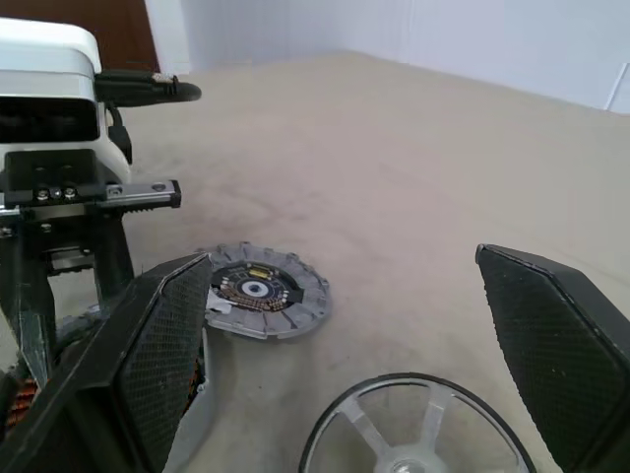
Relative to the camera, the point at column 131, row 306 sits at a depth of 7 centimeters.
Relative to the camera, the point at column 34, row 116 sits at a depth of 13 centimeters.
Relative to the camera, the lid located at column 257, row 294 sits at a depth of 21 centimeters.
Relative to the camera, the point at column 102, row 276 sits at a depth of 17 centimeters.
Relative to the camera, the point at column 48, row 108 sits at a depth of 13 centimeters.
